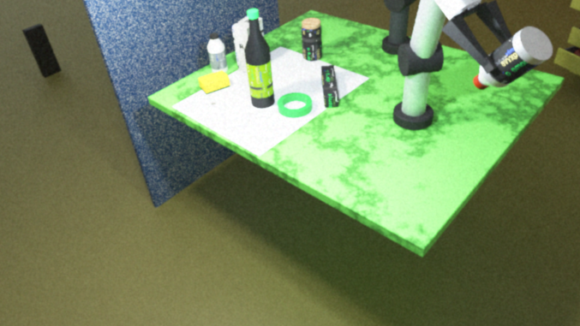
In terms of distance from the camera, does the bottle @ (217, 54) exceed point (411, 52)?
Yes.

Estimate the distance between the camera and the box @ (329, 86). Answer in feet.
About 5 ft.

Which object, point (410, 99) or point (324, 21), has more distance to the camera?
Point (324, 21).

